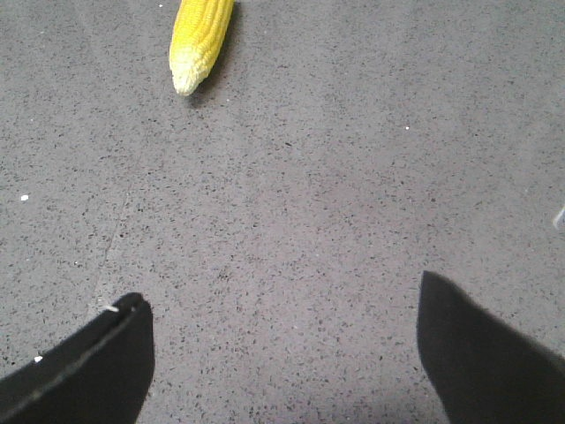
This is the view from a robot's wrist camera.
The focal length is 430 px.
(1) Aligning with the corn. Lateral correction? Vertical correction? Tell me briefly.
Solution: 7.8 cm to the left and 8.7 cm up.
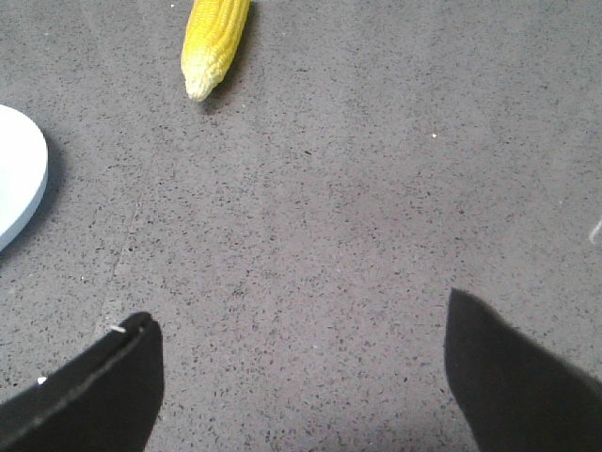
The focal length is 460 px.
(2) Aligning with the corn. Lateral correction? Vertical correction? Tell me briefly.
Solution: 7.8 cm to the left and 8.7 cm up.
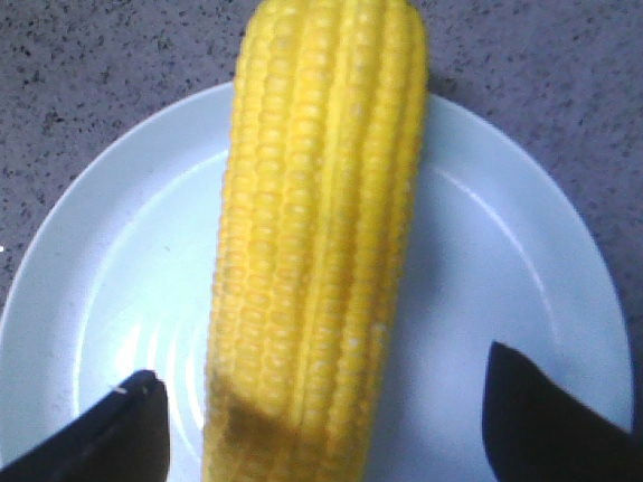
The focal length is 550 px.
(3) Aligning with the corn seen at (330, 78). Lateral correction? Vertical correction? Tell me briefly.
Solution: 0.1 cm to the left and 6.4 cm up.
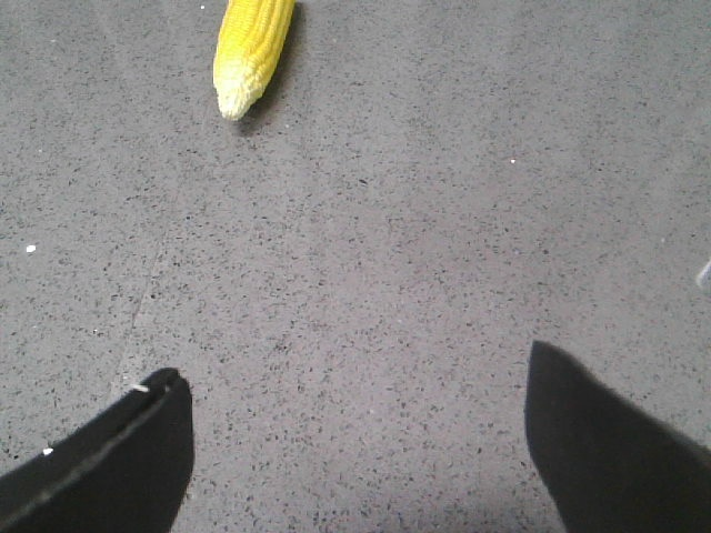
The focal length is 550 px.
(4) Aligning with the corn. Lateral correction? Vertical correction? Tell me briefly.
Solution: 7.8 cm to the left and 8.7 cm up.
